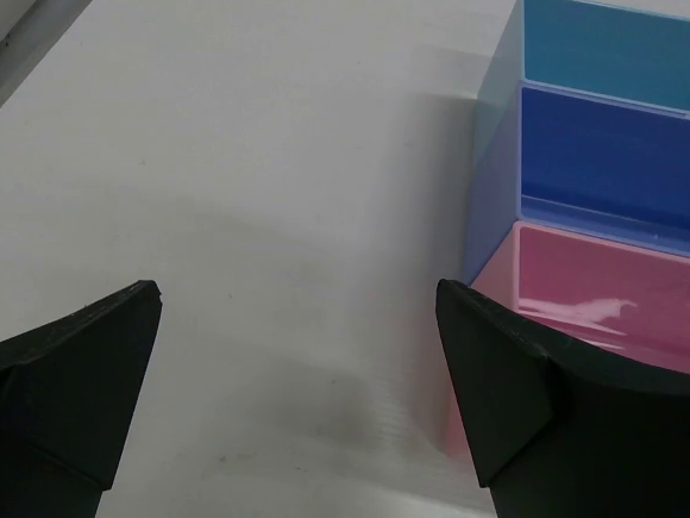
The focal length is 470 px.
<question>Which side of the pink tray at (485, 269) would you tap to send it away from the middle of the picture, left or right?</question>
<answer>Left.</answer>
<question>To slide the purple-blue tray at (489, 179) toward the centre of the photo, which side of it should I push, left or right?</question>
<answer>Right.</answer>
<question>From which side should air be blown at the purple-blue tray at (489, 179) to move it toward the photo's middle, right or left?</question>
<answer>Right.</answer>
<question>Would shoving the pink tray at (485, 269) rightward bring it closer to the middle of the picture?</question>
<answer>No.</answer>
